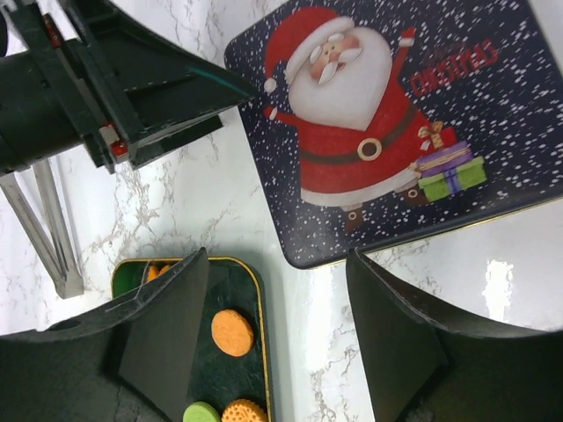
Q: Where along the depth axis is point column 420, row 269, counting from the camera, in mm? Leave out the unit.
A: 242
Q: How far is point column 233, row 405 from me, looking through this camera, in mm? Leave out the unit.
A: 301
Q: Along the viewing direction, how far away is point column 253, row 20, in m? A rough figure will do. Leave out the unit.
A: 0.30
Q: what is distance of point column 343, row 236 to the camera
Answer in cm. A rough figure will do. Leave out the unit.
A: 20
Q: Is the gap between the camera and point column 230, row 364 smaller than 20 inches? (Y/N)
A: Y
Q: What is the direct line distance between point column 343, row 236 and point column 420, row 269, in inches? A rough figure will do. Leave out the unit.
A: 3
